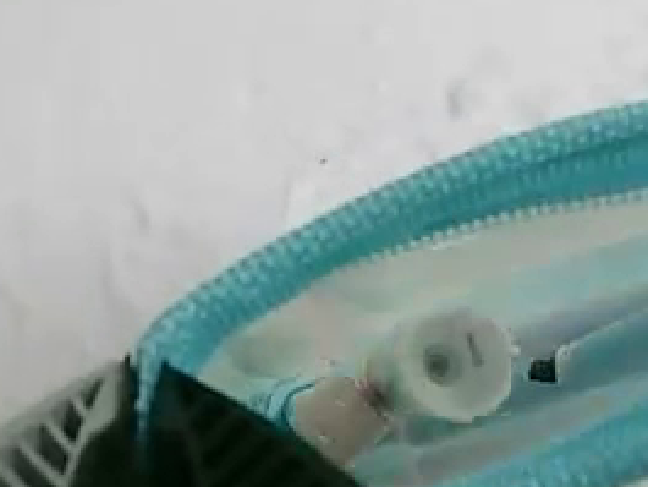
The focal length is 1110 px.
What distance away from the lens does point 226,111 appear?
1.139 feet

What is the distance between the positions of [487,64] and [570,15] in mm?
29

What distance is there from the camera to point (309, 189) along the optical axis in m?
0.332

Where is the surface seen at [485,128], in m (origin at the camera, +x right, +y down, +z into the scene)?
(0.047, -0.034, 0.334)

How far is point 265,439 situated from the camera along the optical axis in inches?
4.48

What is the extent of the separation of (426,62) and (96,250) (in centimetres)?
11.6

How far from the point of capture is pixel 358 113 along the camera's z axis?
0.341 m

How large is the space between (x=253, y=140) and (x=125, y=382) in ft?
0.727

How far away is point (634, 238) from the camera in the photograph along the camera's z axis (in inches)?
6.45

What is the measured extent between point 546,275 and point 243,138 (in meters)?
0.191

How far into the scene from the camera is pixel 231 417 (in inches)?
4.63

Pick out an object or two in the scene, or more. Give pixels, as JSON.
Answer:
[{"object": "pouch", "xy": [566, 160]}, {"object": "white-capped stick", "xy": [441, 363]}]

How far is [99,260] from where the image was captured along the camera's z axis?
0.333 meters

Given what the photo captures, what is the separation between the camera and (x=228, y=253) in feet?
1.071

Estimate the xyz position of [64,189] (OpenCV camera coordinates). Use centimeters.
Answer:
(-8.1, -1.6, 34.3)
